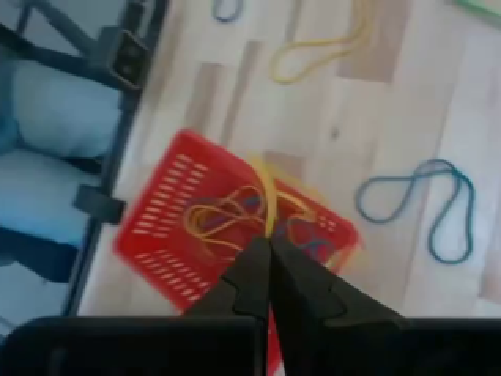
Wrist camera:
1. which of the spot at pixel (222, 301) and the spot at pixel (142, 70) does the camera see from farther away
The spot at pixel (142, 70)
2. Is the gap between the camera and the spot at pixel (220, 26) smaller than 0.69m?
Yes
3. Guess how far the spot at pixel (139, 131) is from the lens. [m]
Roughly 0.342m
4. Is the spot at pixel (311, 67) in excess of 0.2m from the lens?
Yes
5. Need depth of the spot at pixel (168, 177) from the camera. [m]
Roughly 0.275m
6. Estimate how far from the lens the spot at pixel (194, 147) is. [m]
Roughly 0.274m
